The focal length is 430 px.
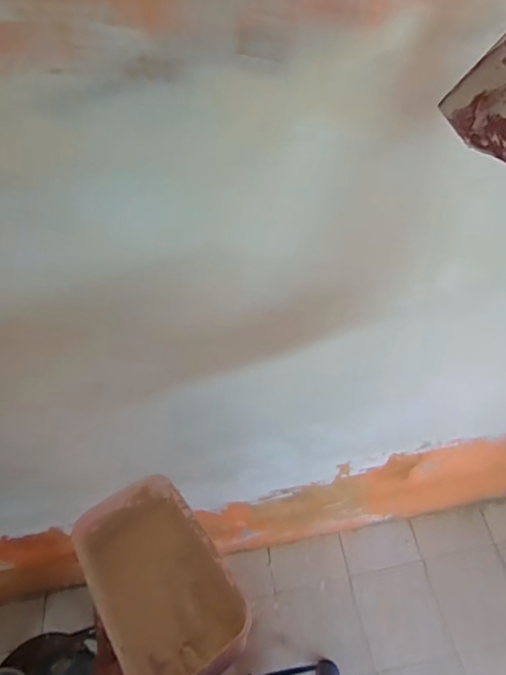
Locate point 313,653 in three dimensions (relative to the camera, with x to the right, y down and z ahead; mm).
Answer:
(229, 1189, 1665)

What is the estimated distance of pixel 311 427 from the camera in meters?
1.050

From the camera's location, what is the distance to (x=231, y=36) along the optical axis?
31.8cm

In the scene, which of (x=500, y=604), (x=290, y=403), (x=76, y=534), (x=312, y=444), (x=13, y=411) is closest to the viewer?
(x=76, y=534)

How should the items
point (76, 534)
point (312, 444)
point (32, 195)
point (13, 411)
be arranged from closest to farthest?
point (76, 534), point (32, 195), point (13, 411), point (312, 444)

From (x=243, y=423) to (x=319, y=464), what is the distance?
30.8 centimetres

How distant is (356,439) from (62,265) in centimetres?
81.3

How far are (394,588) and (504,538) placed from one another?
513mm

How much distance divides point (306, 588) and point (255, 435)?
3.606ft

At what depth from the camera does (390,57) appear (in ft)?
1.121

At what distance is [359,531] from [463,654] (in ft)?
1.748

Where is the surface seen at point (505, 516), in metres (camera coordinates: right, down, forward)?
(1.058, 0.748, 1.804)

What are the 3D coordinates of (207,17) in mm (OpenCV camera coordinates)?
(-33, -231, 305)

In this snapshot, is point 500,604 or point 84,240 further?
point 500,604

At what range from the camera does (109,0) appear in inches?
11.19

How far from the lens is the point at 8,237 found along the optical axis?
52.3 cm

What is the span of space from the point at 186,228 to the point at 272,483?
2.792 feet

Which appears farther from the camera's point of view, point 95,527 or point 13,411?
point 13,411

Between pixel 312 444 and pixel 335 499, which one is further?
pixel 335 499

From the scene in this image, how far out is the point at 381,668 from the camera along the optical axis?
1.597 metres

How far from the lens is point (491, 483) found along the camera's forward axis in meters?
1.786

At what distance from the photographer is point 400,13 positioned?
31.7 centimetres

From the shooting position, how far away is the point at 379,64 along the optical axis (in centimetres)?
34.6
